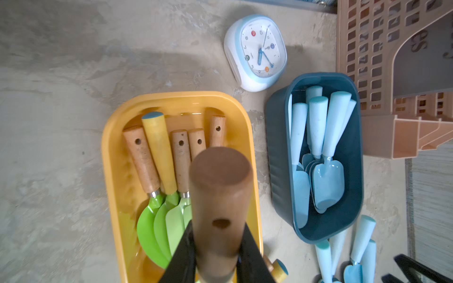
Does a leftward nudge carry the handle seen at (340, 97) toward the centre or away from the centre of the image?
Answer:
Toward the centre
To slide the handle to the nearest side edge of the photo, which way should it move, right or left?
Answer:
Right
